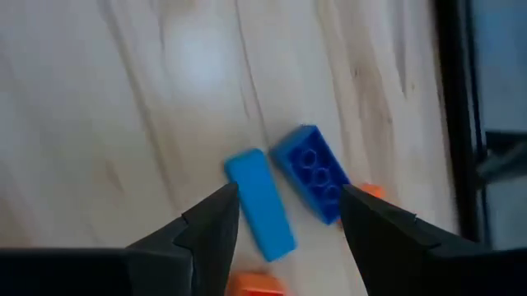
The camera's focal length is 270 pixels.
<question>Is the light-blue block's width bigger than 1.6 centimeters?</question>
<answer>yep</answer>
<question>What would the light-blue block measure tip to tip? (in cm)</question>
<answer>7.7 centimeters</answer>
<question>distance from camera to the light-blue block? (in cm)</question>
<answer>17.5 centimeters</answer>
